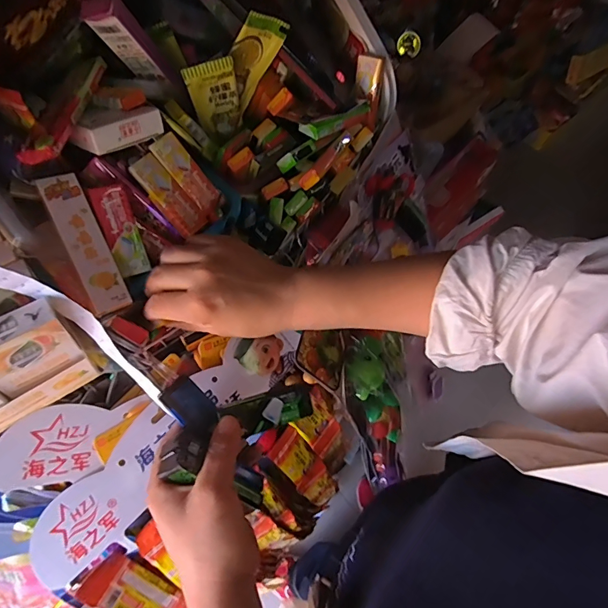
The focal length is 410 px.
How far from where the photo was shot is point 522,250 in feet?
1.052

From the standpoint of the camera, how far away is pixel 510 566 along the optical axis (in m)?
0.208

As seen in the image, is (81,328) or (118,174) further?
(118,174)

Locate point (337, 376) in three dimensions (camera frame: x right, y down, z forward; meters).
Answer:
(0.033, 0.072, 0.408)

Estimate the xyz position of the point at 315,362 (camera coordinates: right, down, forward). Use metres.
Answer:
(0.011, 0.056, 0.395)

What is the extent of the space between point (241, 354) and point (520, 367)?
0.253 m

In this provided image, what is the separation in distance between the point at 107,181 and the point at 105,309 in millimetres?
118

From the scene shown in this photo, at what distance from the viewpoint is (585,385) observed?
0.263 m

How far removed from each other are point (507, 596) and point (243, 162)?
1.328 feet

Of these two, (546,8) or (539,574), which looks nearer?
(539,574)

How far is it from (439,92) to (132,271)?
74.1cm

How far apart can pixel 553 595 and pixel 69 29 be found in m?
0.509

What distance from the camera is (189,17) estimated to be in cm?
40.9

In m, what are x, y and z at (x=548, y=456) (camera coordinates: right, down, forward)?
(0.141, 0.088, 0.238)

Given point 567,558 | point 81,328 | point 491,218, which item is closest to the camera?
point 567,558

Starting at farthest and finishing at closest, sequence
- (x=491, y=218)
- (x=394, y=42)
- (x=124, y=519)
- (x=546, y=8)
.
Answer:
(x=491, y=218) → (x=546, y=8) → (x=394, y=42) → (x=124, y=519)

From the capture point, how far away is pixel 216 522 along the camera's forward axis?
0.270 m

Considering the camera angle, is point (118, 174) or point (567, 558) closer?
point (567, 558)

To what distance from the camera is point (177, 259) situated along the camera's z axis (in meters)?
0.331

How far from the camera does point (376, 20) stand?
0.779 meters

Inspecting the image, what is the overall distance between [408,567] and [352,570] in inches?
6.31

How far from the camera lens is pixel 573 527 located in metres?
0.200

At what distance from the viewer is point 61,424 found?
34.9 cm
